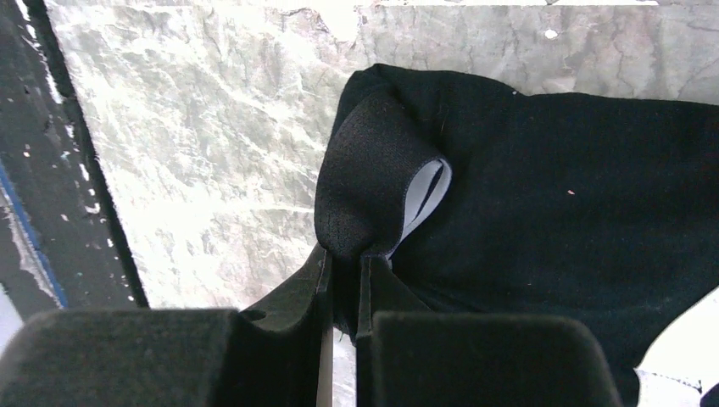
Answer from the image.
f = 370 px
Prompt: How far is the underwear located at [552, 195] from where the fingertips are? In centimetres, please. Reply in plain English.
Response: It measures 7.6 centimetres.

